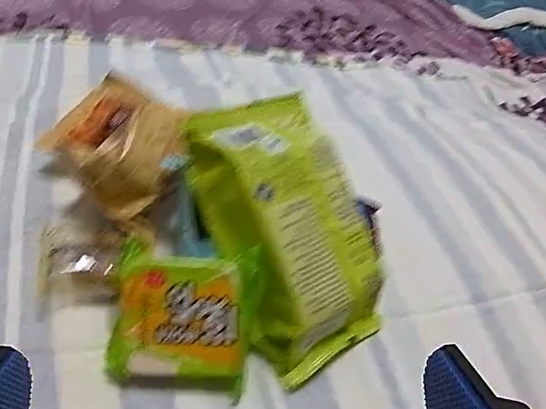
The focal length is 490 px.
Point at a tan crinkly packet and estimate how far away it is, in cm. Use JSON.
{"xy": [115, 146], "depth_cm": 28.8}
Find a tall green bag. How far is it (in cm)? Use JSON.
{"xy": [284, 234], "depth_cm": 24.0}
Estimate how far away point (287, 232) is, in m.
0.24
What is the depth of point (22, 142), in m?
0.36
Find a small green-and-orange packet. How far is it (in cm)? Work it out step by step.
Pixel: (180, 321)
Edge pixels: (117, 314), (241, 330)
Span in pixels = sqrt((241 - 117)^2 + (330 - 314)^2) = 125 px
True span ≈ 6.1 cm
Depth = focal length * true span / span in pixels = 490 * 6.1 / 125 = 23.9 cm
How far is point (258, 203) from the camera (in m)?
0.24
